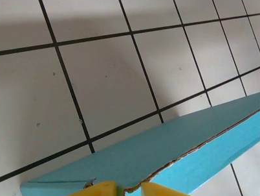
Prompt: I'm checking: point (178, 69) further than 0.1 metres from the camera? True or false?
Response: True

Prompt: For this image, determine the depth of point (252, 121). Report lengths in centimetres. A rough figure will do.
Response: About 16 centimetres from the camera.

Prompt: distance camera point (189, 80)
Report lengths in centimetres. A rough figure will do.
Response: The camera is 36 centimetres from point (189, 80).

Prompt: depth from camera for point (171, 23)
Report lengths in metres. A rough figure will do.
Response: It's about 0.36 metres away.

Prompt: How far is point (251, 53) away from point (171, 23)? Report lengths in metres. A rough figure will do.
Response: They're about 0.20 metres apart.

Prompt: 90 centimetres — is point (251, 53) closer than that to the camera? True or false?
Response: True

